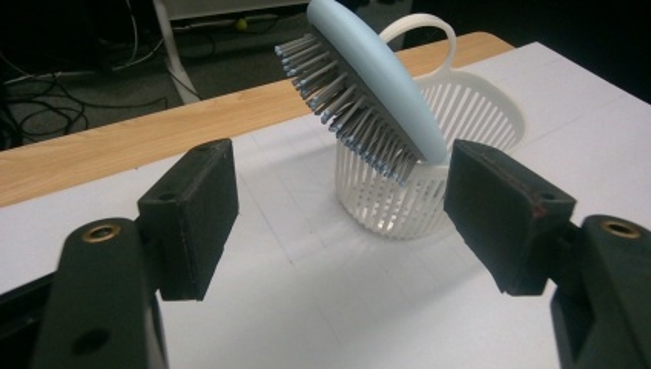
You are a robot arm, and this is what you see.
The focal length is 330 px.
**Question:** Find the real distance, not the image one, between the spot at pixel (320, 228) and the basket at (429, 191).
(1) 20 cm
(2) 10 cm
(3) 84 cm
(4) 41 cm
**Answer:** 2

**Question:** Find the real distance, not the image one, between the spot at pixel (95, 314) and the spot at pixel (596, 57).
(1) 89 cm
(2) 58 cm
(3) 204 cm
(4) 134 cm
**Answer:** 1

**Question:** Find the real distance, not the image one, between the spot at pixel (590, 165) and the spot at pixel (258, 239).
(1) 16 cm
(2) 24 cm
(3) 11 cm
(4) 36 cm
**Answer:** 4

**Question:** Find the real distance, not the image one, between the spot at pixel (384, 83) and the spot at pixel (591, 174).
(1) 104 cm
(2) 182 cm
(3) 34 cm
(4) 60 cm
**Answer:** 3

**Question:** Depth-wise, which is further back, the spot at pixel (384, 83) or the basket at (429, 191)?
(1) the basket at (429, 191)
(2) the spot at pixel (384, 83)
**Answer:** 1

